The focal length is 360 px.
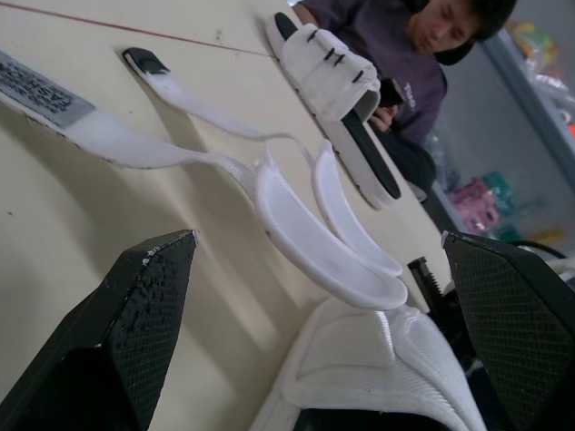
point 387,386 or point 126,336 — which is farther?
point 387,386

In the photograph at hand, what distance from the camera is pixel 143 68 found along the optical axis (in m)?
0.19

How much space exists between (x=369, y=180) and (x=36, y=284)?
13.67 inches

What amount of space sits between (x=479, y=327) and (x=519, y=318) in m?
0.02

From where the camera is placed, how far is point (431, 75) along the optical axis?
40.85 inches

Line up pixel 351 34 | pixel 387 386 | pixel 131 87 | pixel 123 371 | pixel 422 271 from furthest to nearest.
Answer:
pixel 351 34, pixel 422 271, pixel 131 87, pixel 387 386, pixel 123 371

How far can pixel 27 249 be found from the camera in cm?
10.4

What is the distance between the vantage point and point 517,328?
7.0 cm

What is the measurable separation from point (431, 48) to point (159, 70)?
3.262ft

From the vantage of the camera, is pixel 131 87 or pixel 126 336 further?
pixel 131 87

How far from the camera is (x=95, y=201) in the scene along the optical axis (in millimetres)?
128

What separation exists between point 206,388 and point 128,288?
7.9cm

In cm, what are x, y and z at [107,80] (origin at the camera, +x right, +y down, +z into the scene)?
(-8.5, -6.4, 16.8)

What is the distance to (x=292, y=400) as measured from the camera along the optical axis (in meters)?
0.13

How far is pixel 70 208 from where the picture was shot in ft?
0.40

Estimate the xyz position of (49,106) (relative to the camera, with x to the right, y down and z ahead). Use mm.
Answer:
(-86, -39, 128)

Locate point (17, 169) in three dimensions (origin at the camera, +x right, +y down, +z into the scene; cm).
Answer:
(-8.6, -1.5, 11.3)

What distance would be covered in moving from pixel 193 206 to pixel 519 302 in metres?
0.14

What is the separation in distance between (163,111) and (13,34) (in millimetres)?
68

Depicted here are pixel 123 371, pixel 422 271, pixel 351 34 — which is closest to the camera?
pixel 123 371

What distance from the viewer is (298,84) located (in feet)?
1.31

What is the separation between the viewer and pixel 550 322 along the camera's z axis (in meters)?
0.06

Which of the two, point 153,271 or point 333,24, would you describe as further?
point 333,24
